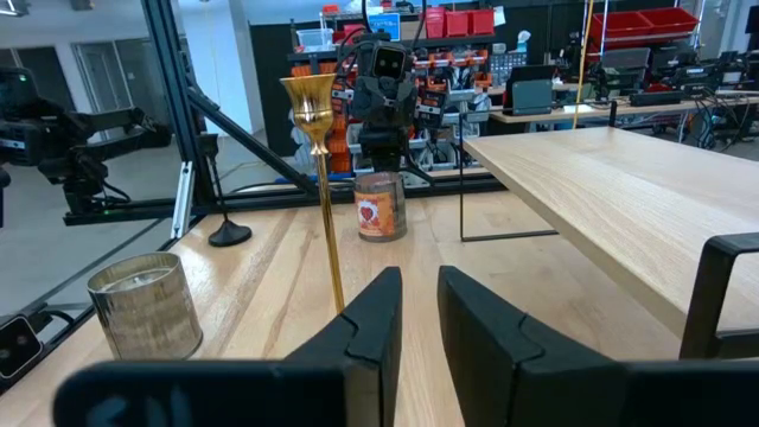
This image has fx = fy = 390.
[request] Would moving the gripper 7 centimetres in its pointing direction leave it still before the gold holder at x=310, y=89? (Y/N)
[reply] Y
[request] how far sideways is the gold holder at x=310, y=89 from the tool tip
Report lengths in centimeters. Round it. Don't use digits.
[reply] Left by five centimetres
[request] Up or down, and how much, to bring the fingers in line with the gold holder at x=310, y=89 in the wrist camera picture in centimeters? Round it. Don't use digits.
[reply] Up by five centimetres
